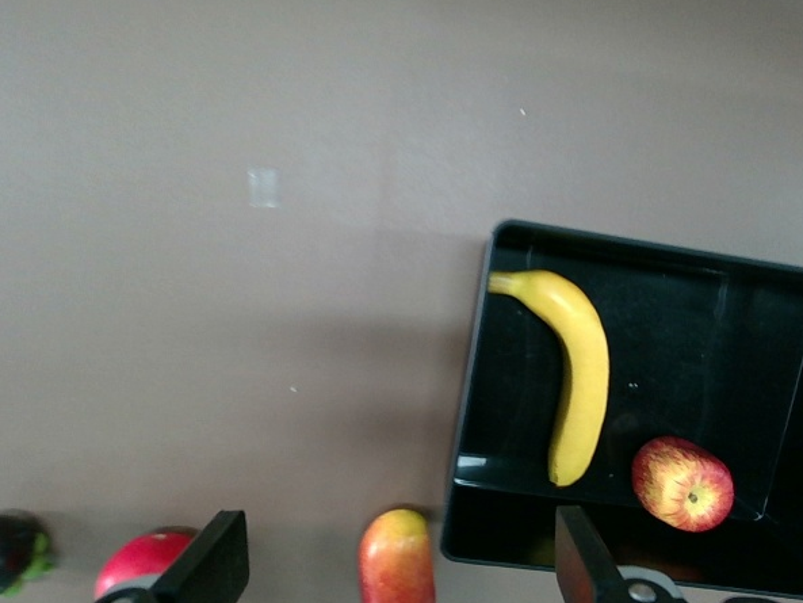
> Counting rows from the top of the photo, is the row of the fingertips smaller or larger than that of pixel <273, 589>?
Smaller
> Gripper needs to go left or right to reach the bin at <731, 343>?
right
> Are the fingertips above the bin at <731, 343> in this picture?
Nope
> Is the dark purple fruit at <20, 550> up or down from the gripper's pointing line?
down
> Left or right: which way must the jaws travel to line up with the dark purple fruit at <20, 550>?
left
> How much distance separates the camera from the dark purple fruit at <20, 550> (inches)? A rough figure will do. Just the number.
17
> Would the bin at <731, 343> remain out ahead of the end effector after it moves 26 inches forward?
Nope
